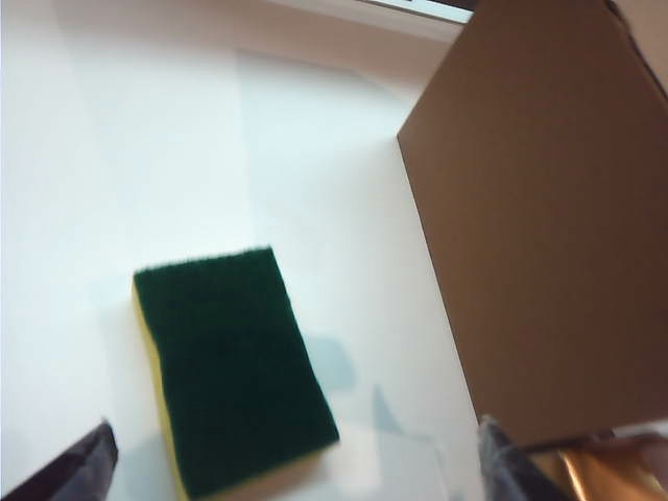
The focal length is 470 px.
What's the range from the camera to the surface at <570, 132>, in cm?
22.0 cm.

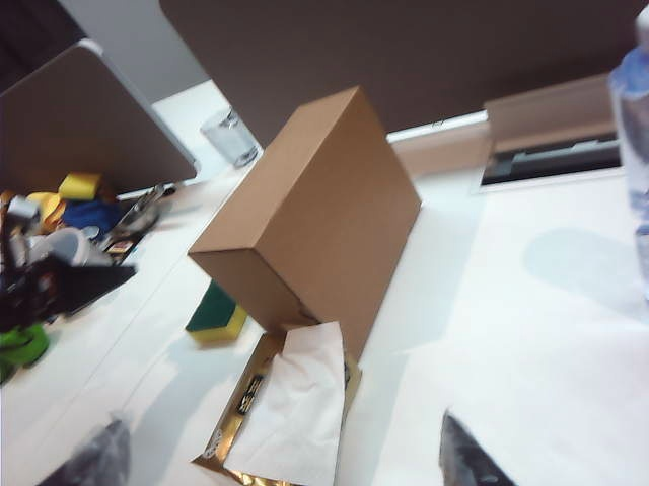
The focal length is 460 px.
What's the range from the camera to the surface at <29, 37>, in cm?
196.9 cm.

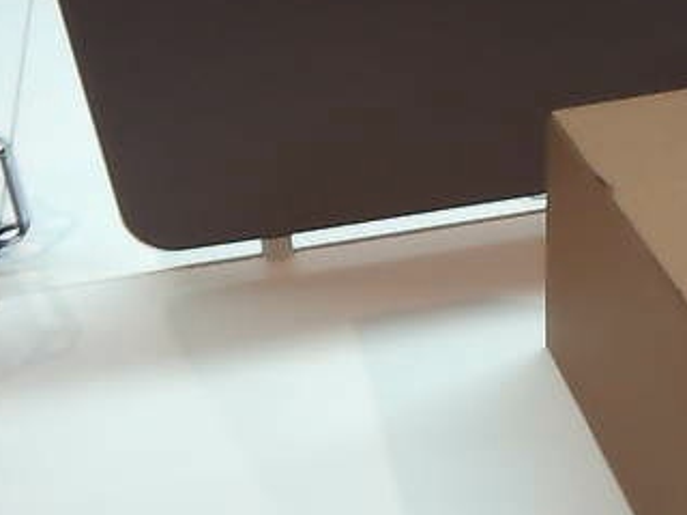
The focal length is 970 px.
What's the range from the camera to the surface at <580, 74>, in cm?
69.2 cm.

